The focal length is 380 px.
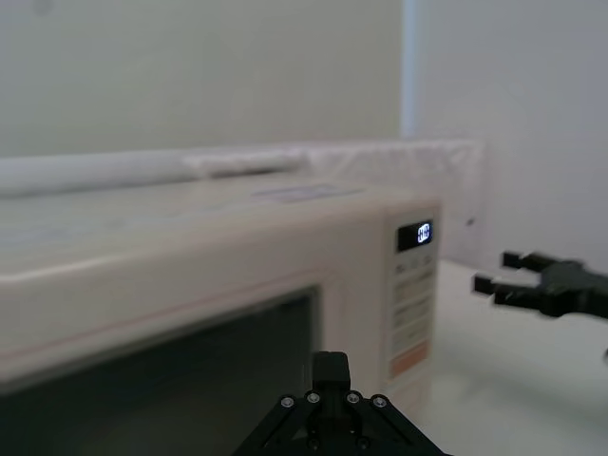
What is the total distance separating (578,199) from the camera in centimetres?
79.8

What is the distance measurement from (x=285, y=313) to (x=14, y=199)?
33.1 centimetres

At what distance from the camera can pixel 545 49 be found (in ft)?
2.581

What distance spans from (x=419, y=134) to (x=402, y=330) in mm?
776

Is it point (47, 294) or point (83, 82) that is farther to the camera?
point (83, 82)

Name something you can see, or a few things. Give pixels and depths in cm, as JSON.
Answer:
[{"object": "door", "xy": [143, 295], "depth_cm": 20.6}]

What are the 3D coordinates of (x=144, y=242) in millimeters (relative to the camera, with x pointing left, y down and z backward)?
(91, 8, -211)

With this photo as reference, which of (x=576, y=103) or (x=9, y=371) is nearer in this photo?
(x=9, y=371)

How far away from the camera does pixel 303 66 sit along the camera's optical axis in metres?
0.756

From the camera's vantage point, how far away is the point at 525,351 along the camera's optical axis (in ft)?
1.753

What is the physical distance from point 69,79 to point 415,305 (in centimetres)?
52.9

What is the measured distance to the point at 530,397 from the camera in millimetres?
442

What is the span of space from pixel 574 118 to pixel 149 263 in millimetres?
894

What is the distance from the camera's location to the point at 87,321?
0.192m

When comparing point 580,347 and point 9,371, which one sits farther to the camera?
point 580,347

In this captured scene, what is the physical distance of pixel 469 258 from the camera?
95.4 cm

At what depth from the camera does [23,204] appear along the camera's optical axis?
35.9cm

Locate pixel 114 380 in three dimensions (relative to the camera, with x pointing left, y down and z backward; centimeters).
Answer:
(11.0, 8.7, -21.4)
